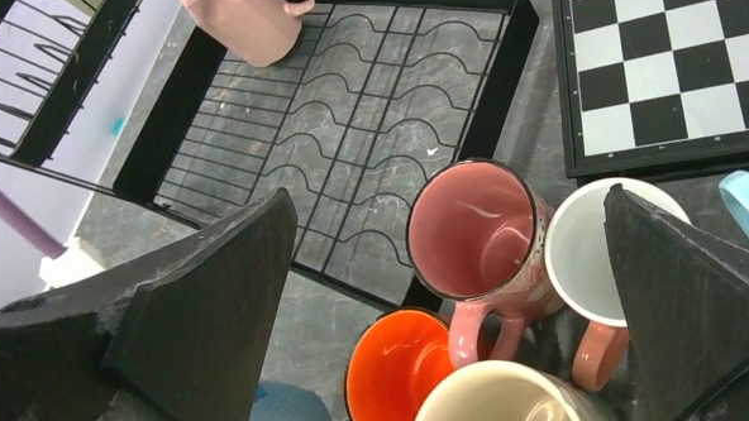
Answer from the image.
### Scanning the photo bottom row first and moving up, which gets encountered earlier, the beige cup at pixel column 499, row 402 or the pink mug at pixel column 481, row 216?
The beige cup

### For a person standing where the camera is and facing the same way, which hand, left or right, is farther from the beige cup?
Left

